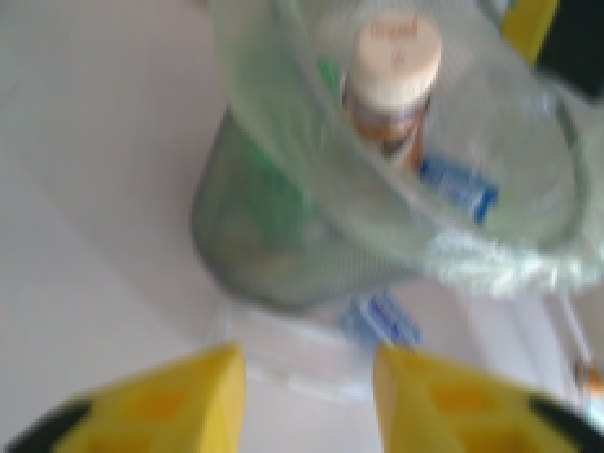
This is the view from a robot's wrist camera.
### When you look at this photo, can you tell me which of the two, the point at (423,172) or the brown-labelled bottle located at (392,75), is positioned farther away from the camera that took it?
The point at (423,172)

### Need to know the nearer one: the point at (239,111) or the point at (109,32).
The point at (239,111)

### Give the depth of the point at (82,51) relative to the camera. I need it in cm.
42.8 centimeters

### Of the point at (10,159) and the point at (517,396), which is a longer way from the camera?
The point at (10,159)

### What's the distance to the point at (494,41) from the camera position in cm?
32.1 centimeters

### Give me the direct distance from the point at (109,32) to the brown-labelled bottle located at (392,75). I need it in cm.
46.5 centimeters

